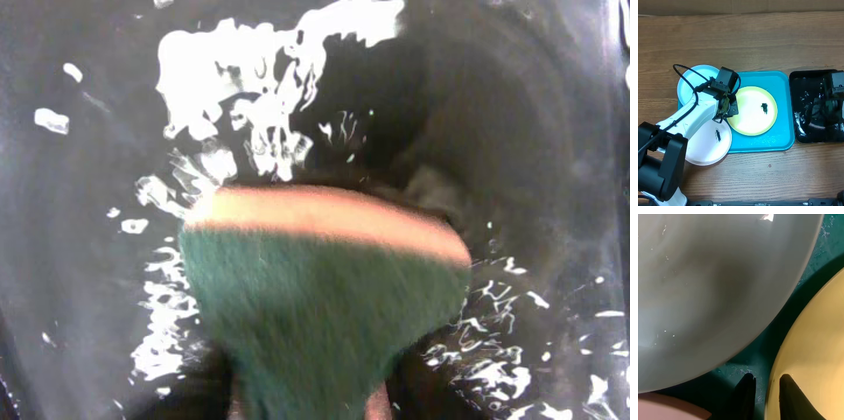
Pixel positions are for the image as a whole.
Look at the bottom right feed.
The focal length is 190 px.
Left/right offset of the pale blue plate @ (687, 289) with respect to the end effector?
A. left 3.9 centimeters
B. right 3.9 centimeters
A

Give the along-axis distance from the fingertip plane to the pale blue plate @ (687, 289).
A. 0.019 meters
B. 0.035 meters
A

